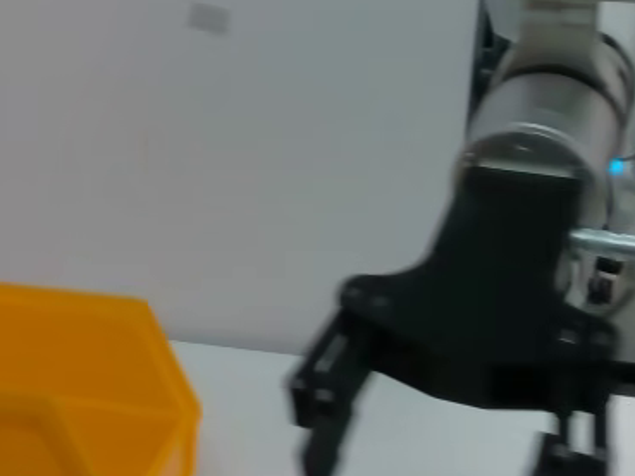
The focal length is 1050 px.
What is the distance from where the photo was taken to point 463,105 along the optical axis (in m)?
0.793

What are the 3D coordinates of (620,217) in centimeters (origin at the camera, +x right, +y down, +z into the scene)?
(65.5, -4.5, 234.3)

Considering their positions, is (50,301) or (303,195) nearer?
(50,301)

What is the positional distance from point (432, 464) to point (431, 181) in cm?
23.5

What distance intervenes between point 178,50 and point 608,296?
5.938 feet

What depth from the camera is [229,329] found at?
33.70 inches

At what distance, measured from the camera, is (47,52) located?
0.811 meters

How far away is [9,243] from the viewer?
0.856 meters

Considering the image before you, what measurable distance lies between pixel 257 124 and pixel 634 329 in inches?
92.31

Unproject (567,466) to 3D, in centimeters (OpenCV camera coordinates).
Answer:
(8.8, 8.1, 38.3)

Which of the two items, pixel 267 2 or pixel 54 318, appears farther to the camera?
pixel 267 2

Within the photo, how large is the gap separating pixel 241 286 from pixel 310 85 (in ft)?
0.565

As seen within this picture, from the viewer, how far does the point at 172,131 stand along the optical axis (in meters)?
0.820

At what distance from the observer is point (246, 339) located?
2.809ft

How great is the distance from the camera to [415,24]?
0.783m

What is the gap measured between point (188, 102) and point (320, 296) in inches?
7.38

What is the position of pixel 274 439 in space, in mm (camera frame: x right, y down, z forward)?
(-28, 132, 686)

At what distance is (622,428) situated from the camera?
751 mm

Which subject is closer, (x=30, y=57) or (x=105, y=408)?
(x=105, y=408)

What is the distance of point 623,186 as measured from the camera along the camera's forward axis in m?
2.316

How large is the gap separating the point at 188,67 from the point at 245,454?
310 millimetres
